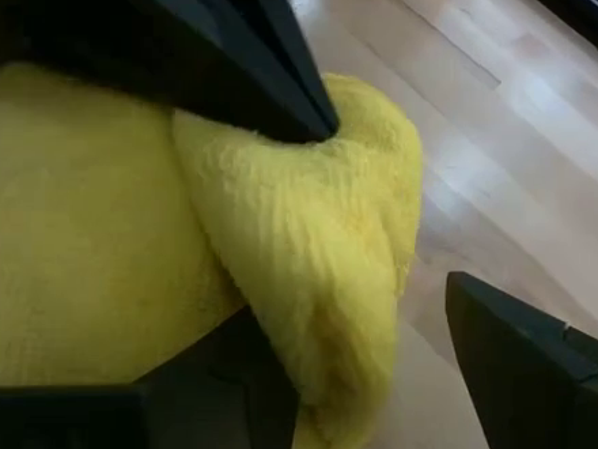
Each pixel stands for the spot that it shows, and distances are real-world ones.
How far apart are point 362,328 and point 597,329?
0.355 feet

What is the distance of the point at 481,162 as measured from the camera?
0.164 m

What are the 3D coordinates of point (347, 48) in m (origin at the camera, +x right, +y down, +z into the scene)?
(0.020, -0.072, 0.177)

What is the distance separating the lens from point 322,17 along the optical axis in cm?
18.3

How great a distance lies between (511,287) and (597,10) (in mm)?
249

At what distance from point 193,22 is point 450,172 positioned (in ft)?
0.337

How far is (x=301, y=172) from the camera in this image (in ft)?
0.314

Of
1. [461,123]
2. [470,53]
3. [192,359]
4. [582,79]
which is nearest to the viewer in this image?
[192,359]

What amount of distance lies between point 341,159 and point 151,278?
4.9 centimetres

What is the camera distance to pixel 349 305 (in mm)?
77

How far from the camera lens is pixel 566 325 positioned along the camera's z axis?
7.0cm

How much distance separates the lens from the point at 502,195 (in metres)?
0.158

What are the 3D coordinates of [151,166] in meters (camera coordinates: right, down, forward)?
(-0.034, -0.014, 0.108)

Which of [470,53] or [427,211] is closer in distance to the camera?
[427,211]

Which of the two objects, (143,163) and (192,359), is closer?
(192,359)

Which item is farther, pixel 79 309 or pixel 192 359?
pixel 79 309

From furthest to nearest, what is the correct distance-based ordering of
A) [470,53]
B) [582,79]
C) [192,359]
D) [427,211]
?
[582,79] > [470,53] > [427,211] > [192,359]

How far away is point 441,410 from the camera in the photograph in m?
0.109

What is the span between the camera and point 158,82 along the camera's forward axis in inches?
4.15

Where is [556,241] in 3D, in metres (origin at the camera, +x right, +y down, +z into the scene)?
(0.095, 0.006, 0.154)

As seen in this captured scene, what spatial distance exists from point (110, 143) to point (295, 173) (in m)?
0.046

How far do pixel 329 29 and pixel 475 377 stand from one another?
147 millimetres

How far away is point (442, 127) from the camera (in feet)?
0.553
